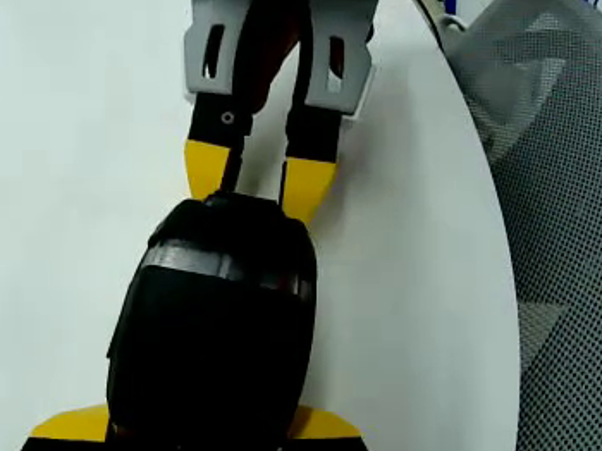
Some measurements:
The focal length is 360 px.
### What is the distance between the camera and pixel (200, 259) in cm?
about 7.0 centimetres

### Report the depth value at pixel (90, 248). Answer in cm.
about 16.0 centimetres

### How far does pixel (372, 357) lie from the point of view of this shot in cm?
about 16.1 centimetres

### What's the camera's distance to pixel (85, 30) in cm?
about 27.4 centimetres

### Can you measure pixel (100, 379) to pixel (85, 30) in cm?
about 32.3 centimetres

